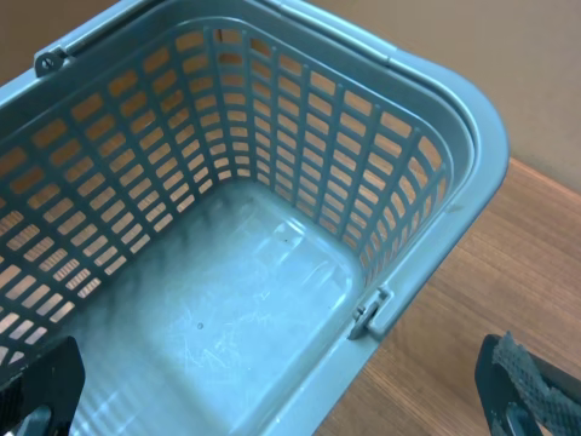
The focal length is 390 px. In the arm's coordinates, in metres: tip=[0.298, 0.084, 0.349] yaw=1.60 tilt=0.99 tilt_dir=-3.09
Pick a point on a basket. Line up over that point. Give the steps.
Basket: pixel (196, 204)
Where the gripper would land: (283, 398)
Error right in the picture ≈ -0.116 m
Error up in the picture ≈ 0.250 m
Picture right, in the arm's axes = (cos(yaw), sin(yaw)) = (cos(1.60), sin(1.60)) = (-0.029, 1.000)
Picture up, in the arm's axes = (-sin(yaw), cos(yaw)) = (-1.000, -0.029)
Move = error right * picture right + error up * picture up = -0.116 * (-0.029, 1.000) + 0.250 * (-1.000, -0.029) = (-0.247, -0.123) m
Target = tip + move = (0.298, 0.084) + (-0.247, -0.123) = (0.051, -0.039) m
Length of the move = sqrt((-0.247)^2 + (-0.123)^2) = 0.276 m
Already lined up (within 0.02 m)? 0.276 >= 0.02, so no
